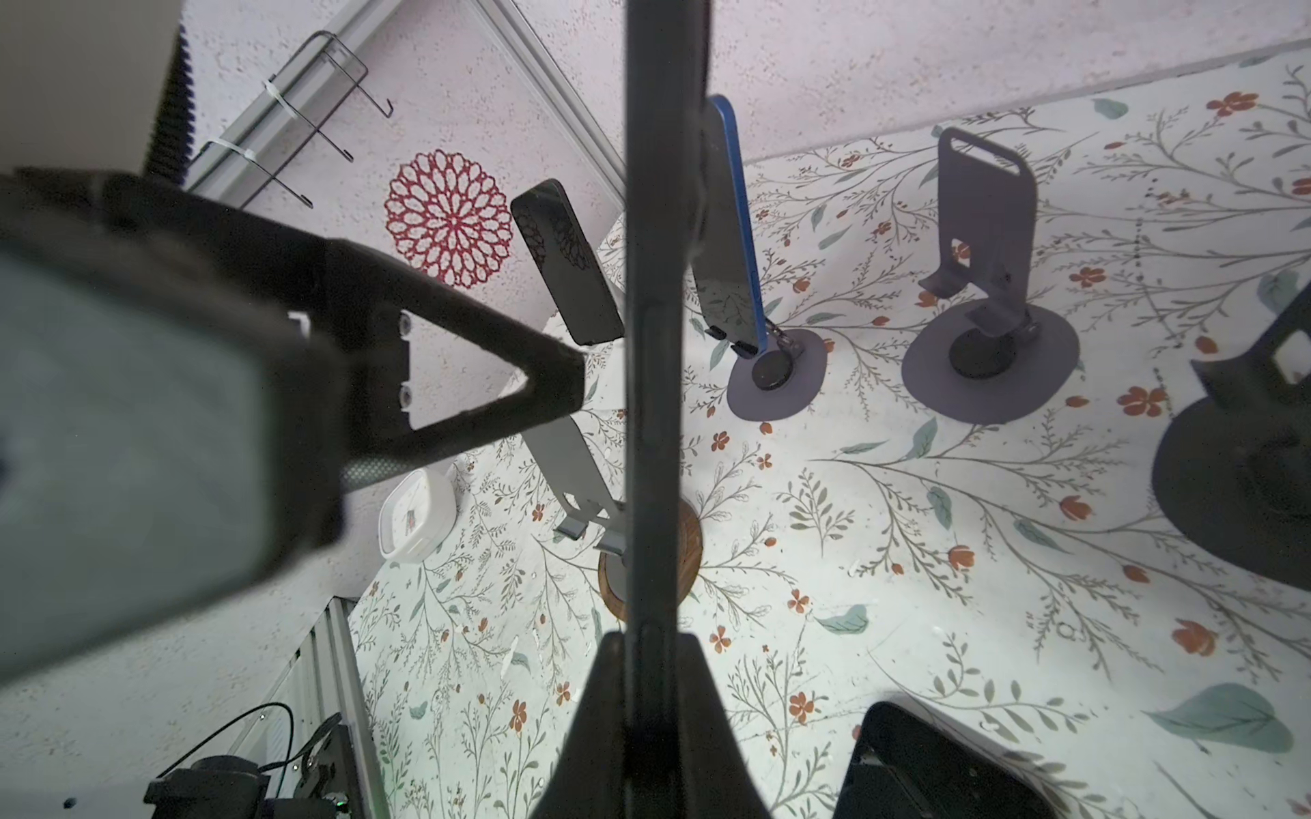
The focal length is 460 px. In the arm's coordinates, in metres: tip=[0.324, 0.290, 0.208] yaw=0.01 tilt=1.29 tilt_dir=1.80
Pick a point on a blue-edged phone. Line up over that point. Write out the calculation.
Blue-edged phone: at (726, 277)
Spot straight below the gripper: (900, 774)
Offset right in the image ≈ 0.002 m
Offset up in the image ≈ 0.227 m
Image right, in the arm's axes = (cos(yaw), sin(yaw)) = (cos(0.01), sin(0.01)) = (1.000, 0.010)
Image up, in the arm's axes = (-sin(yaw), cos(yaw)) = (-0.010, 1.000)
Move = offset right × image right + offset up × image up = 0.002 × (1.000, 0.010) + 0.227 × (-0.010, 1.000) = (0.000, 0.227) m
Target = tip + move = (0.324, 0.290) + (0.000, 0.227) = (0.324, 0.517) m
Length of the move = √(0.000² + 0.227²) = 0.227 m
Already lined up (within 0.02 m)? 0.227 ≥ 0.02, so no
